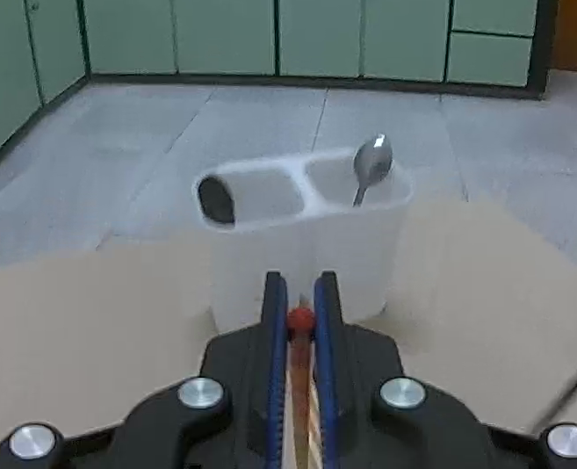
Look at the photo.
[request] Does the surface at [123, 150] appear deeper in the image than the surface at [207, 76]?
[reply] No.
[request] What's the depth of the surface at [306, 101] in this frame? Measure in metres. A rough figure will do. Reply in plain English.
[reply] Depth: 2.2 metres.
[request] distance camera the surface at [458, 61]
Measure in metres. A rough figure will do. Reply in plain English.
[reply] That's 2.1 metres.
[request] If I drew a straight line from the surface at [468, 13] to the surface at [206, 58], how long would it be? Measure in metres. A rough figure will do. Reply in plain English.
[reply] The distance is about 1.2 metres.
[request] Between the surface at [123, 150] and the surface at [306, 101], what's the distance? Measure in metres. A rough figure will do. Reply in plain English.
[reply] Around 0.8 metres.
